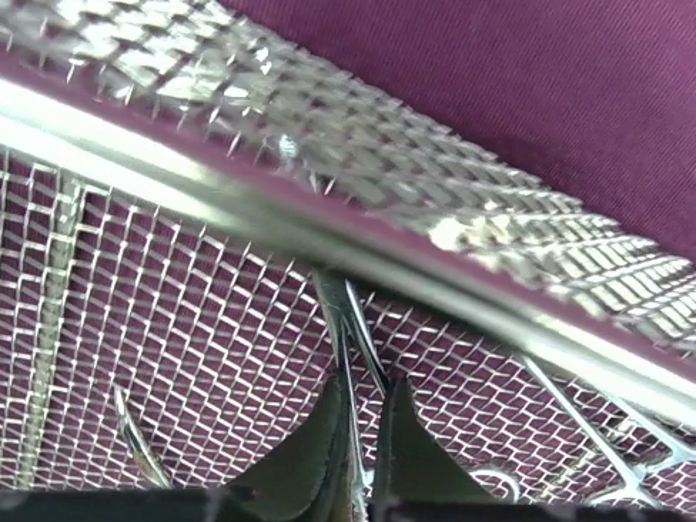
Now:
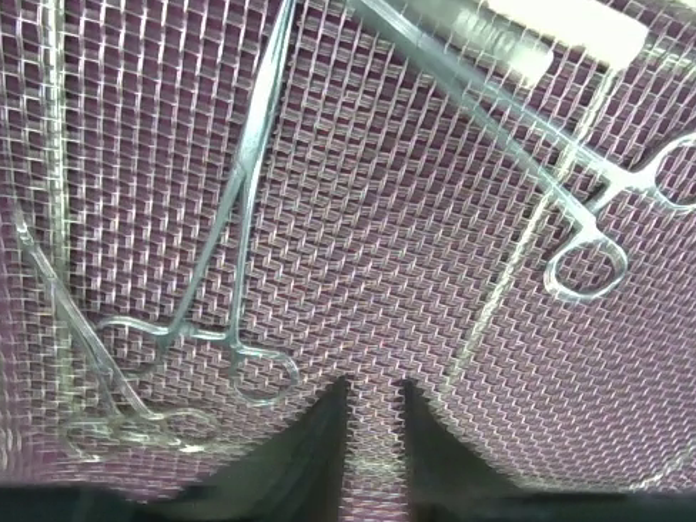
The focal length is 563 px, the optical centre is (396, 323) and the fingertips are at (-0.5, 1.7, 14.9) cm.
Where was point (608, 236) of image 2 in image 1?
[649, 493]
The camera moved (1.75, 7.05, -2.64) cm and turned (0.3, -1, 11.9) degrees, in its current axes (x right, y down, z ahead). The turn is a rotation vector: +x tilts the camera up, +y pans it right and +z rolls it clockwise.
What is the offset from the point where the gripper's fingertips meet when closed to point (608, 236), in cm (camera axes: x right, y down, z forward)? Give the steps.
Same point in image 1: (649, 493)
Lens distortion: small
With the camera's turn undone = (649, 493) rotated by (-0.3, 1, -11.9) degrees = (692, 440)
Disparity in y = 440 − 236 = 204 px
Pixels from centre = 440 − 323 = 117 px
Depth = (focal length × move down − pixels from centre × move ahead) / disparity = (563 × 7.05 − 117 × (-2.64)) / 204 = (3969.15 − (-308.88)) / 204 = 4278.03 / 204 = 21.0 cm
Right of the camera = (x − centre x) × depth / focal length = (608 − 396) × 21.0 / 563 = 7.9 cm
Down from the camera = (y − centre y) × depth / focal length = (236 − 323) × 21.0 / 563 = -3.2 cm
From the fingertips = (right, down, depth) − fingertips = (7.9, -3.2, 21.0) − (-0.5, 1.7, 14.9) = (8.4, -4.9, 6.1) cm
Between the fingers? no
